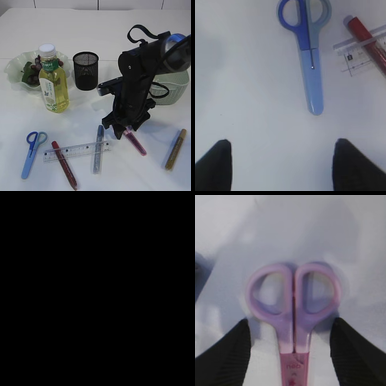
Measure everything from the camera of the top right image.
**Question:** How much further along its pointing direction must the tool tip go to reach the level of the blue scissors located at column 308, row 46? Report lengths in metres. Tell me briefly.
**Answer:** 0.16 m or so.

**Question:** Could you tell me how far to the left or right the blue scissors located at column 308, row 46 is from the fingers? Report lengths in metres. Tell me briefly.
**Answer:** Roughly 0.03 m right for the blue scissors located at column 308, row 46.

